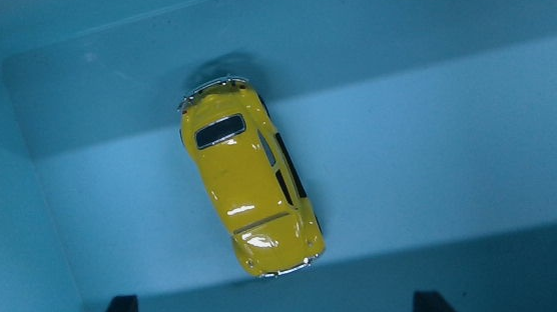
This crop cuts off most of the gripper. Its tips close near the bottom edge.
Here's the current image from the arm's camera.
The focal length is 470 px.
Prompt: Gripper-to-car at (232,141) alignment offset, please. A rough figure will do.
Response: 1cm to the left, 5cm up

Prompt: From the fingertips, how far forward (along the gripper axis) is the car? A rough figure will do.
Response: 7cm

